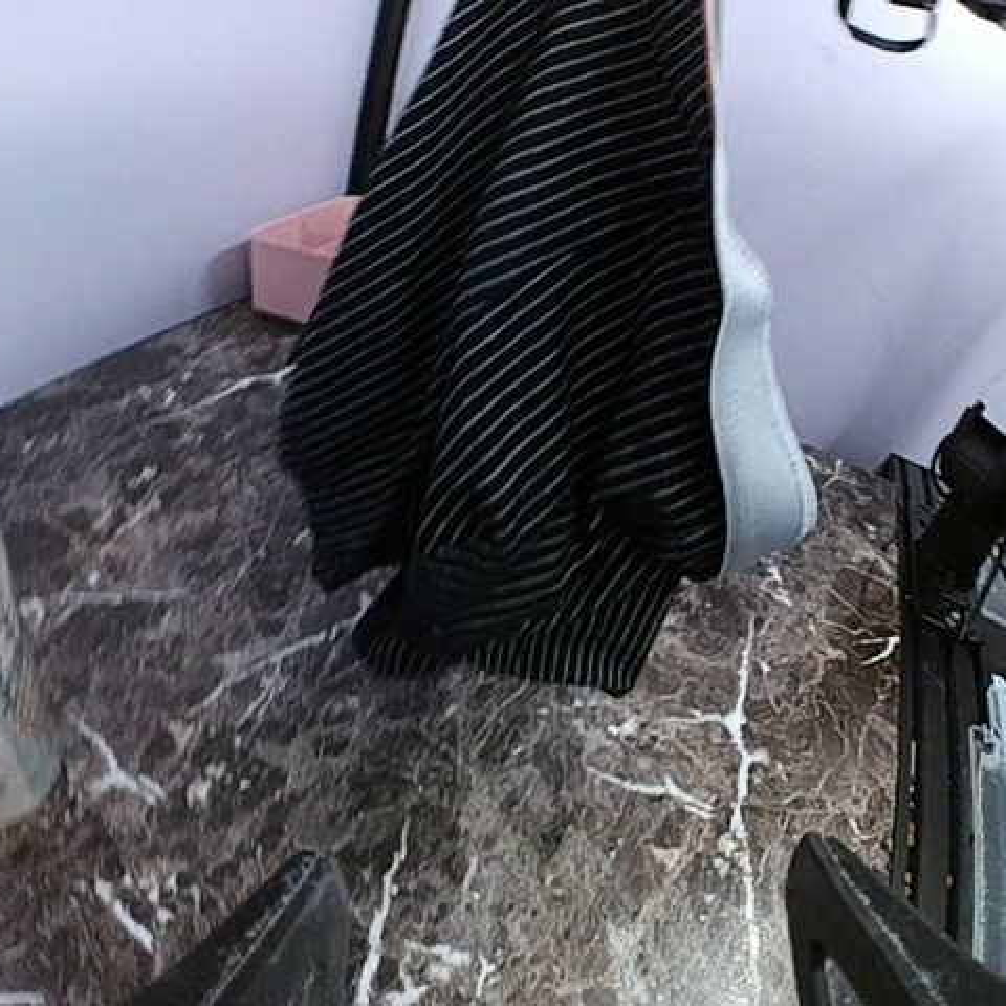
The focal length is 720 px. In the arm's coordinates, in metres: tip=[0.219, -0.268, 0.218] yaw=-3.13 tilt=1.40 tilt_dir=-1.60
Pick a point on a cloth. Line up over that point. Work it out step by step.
Cloth: pixel (508, 357)
Where the gripper would land: below the image
Offset right in the image ≈ -0.018 m
Offset up in the image ≈ 0.161 m
Image right, in the arm's axes = (cos(yaw), sin(yaw)) = (cos(-3.13), sin(-3.13)) = (-1.000, -0.012)
Image up, in the arm's axes = (-sin(yaw), cos(yaw)) = (0.012, -1.000)
Move = offset right × image right + offset up × image up = -0.018 × (-1.000, -0.012) + 0.161 × (0.012, -1.000) = (0.020, -0.161) m
Goal = tip + move = (0.219, -0.268) + (0.020, -0.161) = (0.239, -0.429) m
Length of the move = √(0.020² + (-0.161)²) = 0.162 m
Already lined up (within 0.02 m)? 0.162 ≥ 0.02, so no
